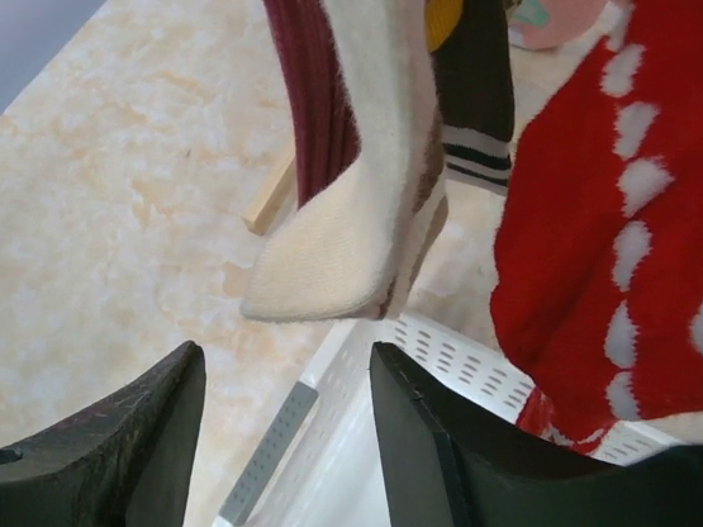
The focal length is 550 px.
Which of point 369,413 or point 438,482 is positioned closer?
point 438,482

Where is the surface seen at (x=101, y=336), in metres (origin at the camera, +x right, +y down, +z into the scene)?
(-0.193, 0.056, 0.406)

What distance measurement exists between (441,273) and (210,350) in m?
0.177

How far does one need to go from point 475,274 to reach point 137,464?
0.339m

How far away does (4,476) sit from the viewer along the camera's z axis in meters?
0.058

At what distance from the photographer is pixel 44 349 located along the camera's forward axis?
1.333 feet

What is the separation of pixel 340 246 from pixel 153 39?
50.8cm

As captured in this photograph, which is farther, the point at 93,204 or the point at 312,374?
the point at 93,204

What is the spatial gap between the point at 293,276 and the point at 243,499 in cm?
19.6

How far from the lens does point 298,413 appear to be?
288 millimetres

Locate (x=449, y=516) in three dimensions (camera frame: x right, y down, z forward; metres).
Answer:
(0.013, 0.035, 0.076)

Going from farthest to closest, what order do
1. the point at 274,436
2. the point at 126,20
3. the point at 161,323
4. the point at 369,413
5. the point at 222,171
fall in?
the point at 126,20, the point at 222,171, the point at 161,323, the point at 369,413, the point at 274,436

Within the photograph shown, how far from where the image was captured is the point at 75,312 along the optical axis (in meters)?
0.417

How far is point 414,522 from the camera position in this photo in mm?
95

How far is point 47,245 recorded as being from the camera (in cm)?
44.5

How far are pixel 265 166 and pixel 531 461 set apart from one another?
0.410 metres

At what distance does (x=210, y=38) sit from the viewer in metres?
0.523

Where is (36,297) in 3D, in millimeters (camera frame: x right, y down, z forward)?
(-259, 27, 426)

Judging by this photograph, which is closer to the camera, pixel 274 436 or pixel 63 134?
pixel 274 436

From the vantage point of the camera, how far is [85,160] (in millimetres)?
479

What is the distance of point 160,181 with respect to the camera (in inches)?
18.12

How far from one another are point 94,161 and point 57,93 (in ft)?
0.339

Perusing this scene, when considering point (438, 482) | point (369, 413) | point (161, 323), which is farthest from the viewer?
point (161, 323)
